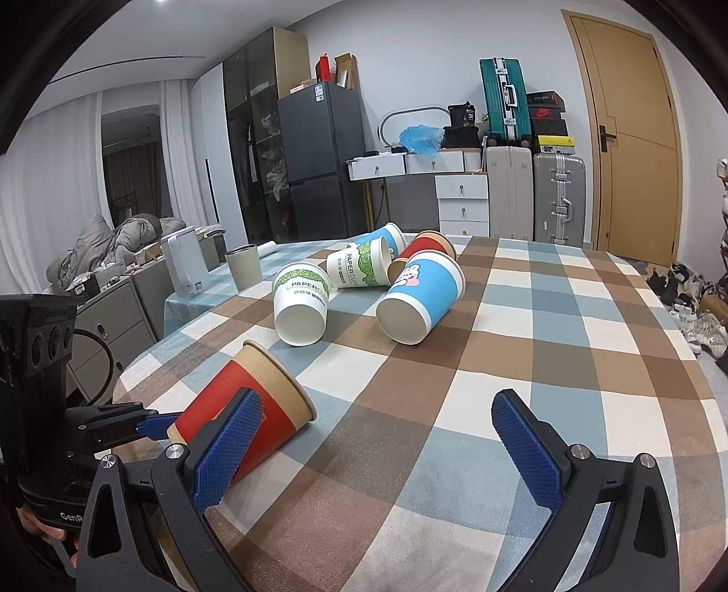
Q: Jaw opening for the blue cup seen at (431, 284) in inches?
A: 2.4 in
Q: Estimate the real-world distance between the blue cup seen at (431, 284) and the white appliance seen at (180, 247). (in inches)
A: 35.9 in
